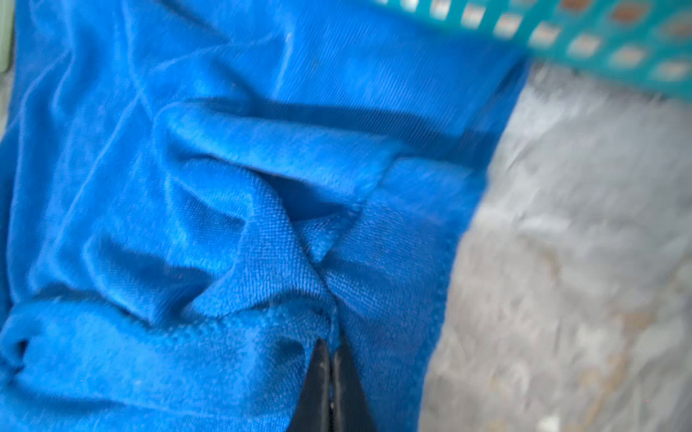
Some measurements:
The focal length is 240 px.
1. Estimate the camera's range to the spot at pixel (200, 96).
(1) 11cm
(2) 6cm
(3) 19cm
1
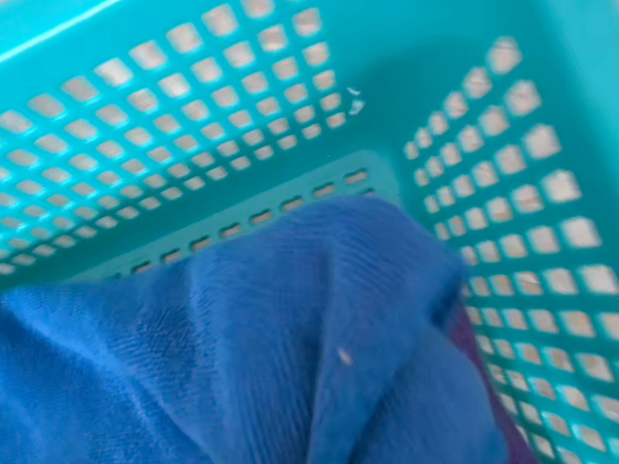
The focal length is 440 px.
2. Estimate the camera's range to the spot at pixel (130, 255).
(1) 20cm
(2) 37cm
1
